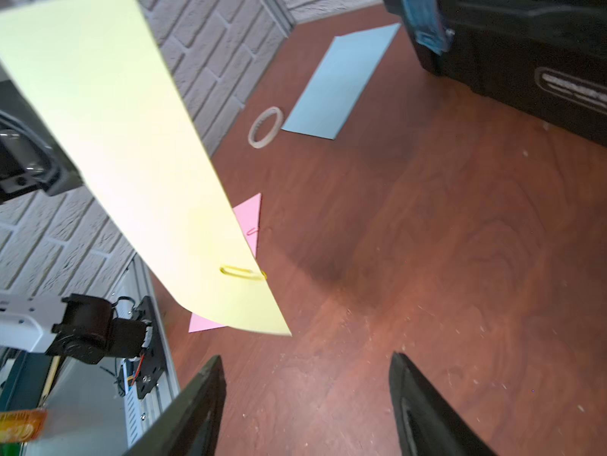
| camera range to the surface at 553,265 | 18.7cm |
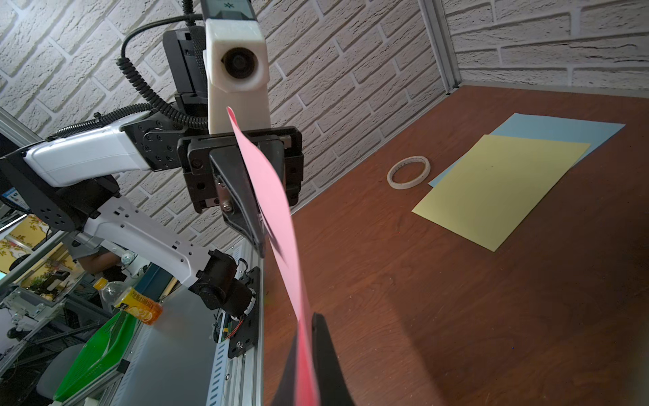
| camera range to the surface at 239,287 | 49.5cm |
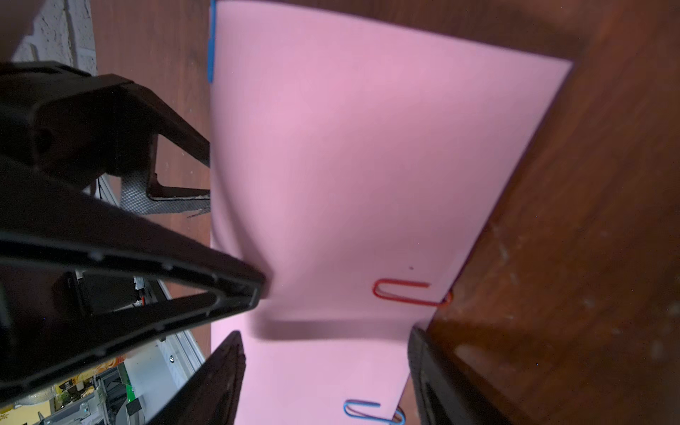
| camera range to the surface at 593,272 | 6.1cm |
